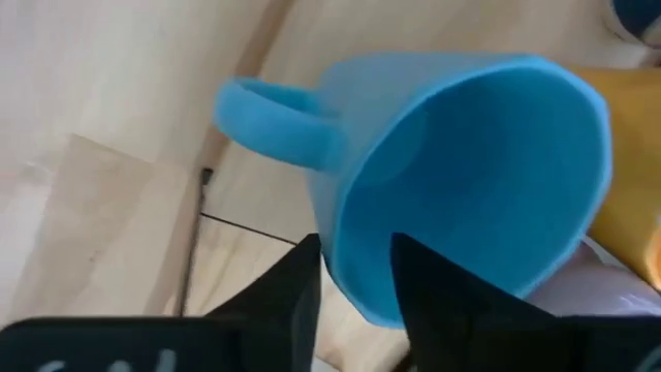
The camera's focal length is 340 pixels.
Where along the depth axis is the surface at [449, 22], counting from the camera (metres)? It's about 0.166 metres away.
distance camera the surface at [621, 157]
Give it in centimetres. The depth is 13.2 centimetres.
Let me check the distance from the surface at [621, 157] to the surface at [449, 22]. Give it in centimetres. About 9.6 centimetres.
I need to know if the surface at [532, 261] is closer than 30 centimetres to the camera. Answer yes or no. Yes.
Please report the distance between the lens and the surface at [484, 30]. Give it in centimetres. Roughly 17.2 centimetres from the viewpoint.
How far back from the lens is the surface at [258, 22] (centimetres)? Roughly 18.4 centimetres from the viewpoint.
